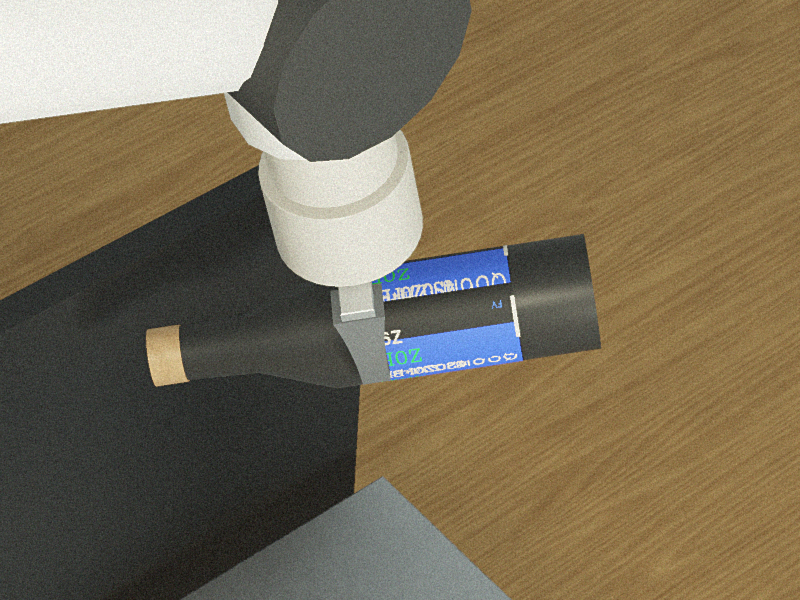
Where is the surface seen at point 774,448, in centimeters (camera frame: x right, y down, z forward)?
(35.3, 14.0, 256.7)

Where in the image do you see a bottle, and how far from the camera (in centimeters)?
[419, 320], 137.9 centimeters

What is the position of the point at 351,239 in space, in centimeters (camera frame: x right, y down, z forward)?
(-2.3, -2.9, 130.2)

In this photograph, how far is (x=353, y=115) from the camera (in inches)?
47.52

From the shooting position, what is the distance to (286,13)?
1.153 meters

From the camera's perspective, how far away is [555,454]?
2548 millimetres

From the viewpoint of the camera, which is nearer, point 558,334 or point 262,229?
point 558,334

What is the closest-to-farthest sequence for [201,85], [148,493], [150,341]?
[201,85] → [150,341] → [148,493]

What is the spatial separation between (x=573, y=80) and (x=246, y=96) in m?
1.749

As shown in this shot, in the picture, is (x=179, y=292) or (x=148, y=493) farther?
(x=148, y=493)

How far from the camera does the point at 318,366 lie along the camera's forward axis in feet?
4.559

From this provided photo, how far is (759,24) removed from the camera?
2.991m

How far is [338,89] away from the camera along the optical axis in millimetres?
1188

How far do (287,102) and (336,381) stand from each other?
0.260 metres

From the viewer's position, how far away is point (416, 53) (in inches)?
47.59

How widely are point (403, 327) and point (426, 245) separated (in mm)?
1352

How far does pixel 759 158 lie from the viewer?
2842 millimetres

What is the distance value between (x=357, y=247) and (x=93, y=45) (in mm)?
254
